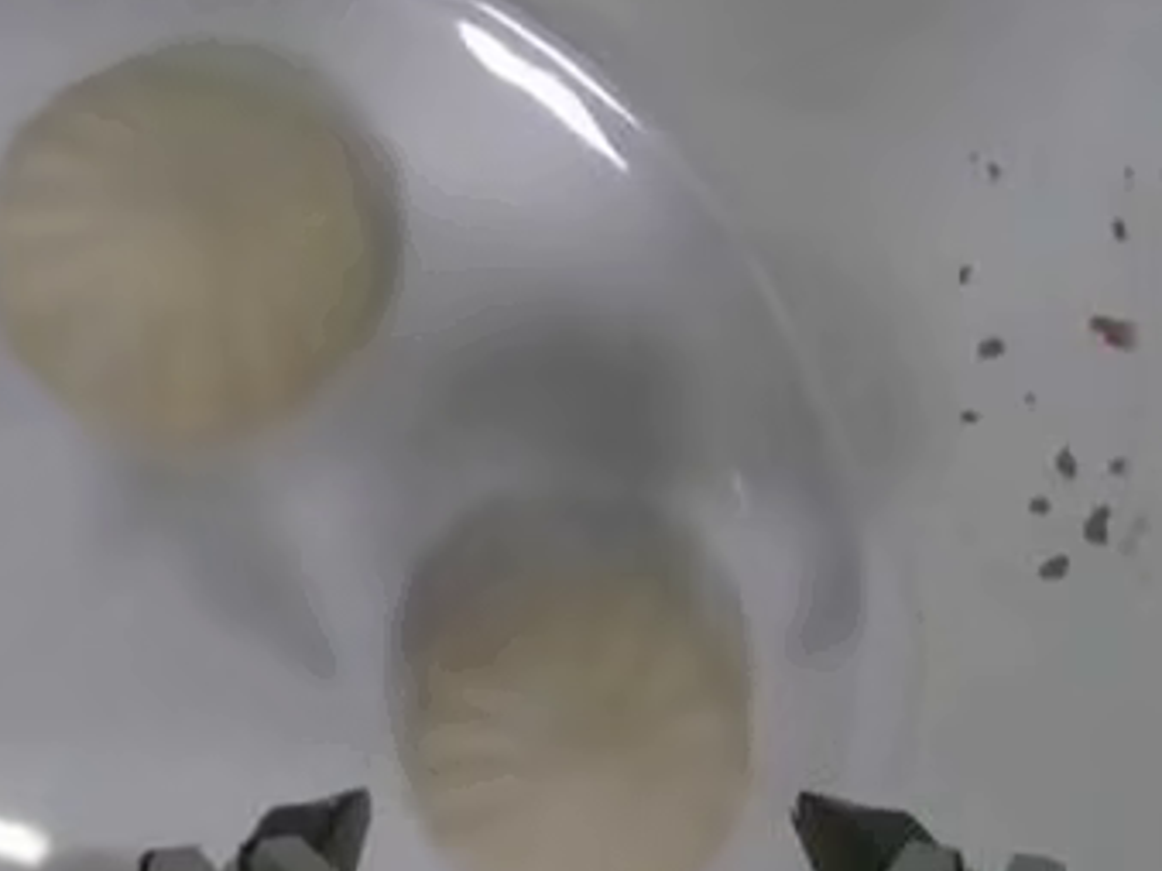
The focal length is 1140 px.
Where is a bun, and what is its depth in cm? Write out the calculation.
Location: (574, 701)
Endpoints: (409, 735), (745, 735)
Size in pixels = 745 - 409 = 336 px
True size: about 7.6 cm
Distance from the camera = focal length * true size / size in pixels = 1140 * 7.6 / 336 = 25.8 cm
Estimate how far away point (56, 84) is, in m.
0.24
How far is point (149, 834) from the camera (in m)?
0.25
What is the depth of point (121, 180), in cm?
22.2
